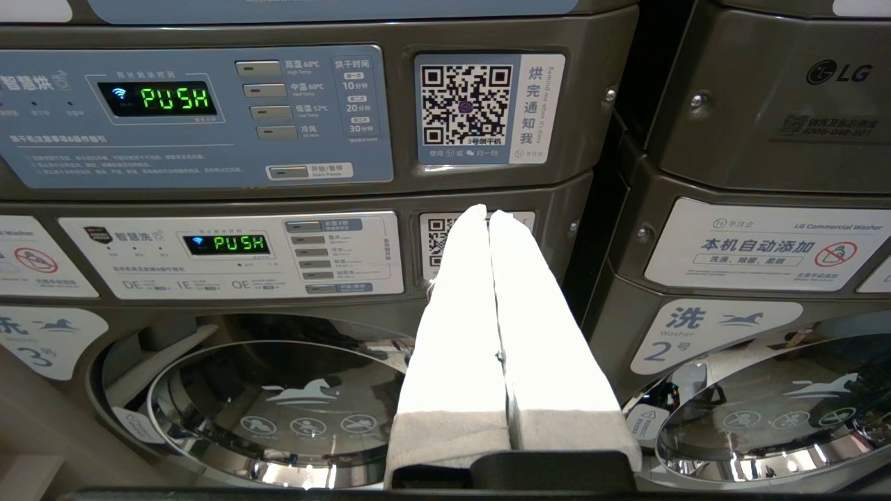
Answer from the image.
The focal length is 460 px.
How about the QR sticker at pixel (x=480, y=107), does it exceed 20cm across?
no

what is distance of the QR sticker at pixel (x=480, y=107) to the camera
32.1cm

